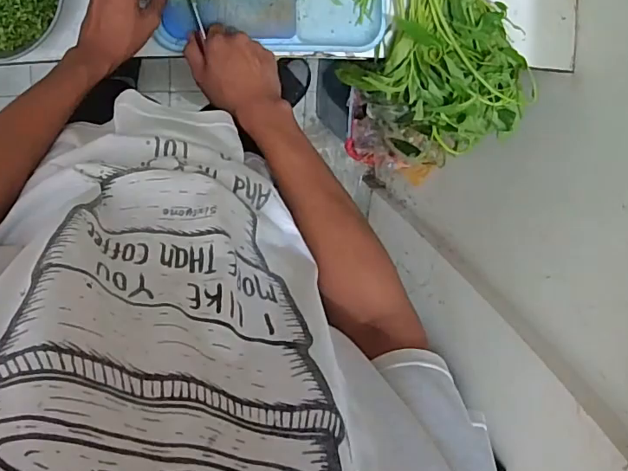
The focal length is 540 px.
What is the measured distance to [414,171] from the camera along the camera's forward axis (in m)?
1.387

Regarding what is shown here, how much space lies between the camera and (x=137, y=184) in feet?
1.248

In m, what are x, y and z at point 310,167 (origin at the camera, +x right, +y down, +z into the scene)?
(-0.003, -0.063, 0.501)

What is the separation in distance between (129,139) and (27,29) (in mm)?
249

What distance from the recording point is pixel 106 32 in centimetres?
47.9

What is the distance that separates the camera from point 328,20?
66.0 centimetres

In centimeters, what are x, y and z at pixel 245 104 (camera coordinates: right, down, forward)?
(-6.9, -13.6, 54.0)

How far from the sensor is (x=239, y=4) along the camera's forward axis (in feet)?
1.953

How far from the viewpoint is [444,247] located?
1.261 m

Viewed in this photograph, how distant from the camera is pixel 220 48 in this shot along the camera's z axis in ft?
1.796

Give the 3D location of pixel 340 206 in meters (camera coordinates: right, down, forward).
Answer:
(0.024, -0.026, 0.483)

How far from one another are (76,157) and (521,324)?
85.7 cm

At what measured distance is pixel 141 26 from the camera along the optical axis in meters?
0.509

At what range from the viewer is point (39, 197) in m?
0.362
